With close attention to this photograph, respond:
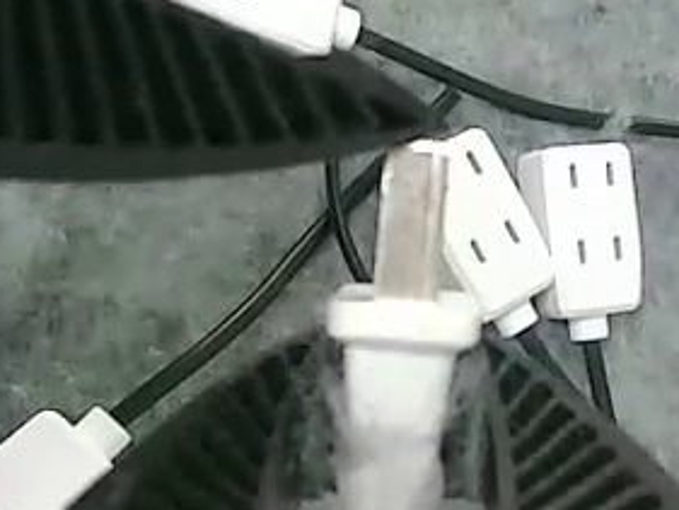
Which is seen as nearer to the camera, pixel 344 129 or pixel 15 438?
pixel 344 129

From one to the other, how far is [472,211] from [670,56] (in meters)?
0.103

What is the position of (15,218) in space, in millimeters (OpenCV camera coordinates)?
(-79, -9, 281)

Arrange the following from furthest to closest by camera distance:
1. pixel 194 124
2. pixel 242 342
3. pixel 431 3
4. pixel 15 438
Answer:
pixel 431 3
pixel 242 342
pixel 15 438
pixel 194 124

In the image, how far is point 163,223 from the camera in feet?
0.953

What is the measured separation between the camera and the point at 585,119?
327 mm

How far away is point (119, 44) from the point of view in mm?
95

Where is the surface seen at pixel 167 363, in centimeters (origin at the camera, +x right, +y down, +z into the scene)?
(-4.3, 2.7, 28.5)

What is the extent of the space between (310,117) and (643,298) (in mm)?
246

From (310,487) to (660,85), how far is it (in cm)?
26.1

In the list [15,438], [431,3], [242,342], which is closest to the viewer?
[15,438]

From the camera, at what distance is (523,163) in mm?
315

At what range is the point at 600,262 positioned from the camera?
0.304 m

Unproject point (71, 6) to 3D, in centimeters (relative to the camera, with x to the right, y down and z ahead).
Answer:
(-2.2, -2.1, 9.3)

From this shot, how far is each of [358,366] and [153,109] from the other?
0.120 feet

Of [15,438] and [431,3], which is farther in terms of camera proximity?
[431,3]

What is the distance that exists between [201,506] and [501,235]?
0.674 feet

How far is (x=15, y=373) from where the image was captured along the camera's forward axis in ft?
0.903

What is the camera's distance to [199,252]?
292 mm

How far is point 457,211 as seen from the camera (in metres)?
0.293

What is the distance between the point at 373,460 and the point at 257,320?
17.7cm

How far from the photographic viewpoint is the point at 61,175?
9.3 centimetres
